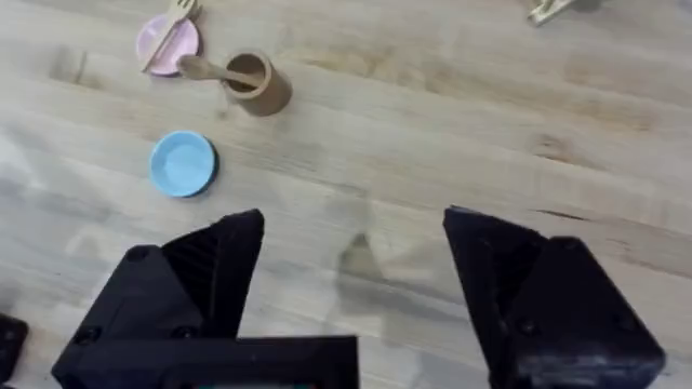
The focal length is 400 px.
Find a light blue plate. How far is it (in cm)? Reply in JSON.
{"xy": [184, 156], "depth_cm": 46.9}
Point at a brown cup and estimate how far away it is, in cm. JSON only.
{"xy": [263, 101], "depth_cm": 43.2}
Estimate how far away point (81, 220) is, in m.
0.474
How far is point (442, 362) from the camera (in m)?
0.418
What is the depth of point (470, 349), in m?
0.418
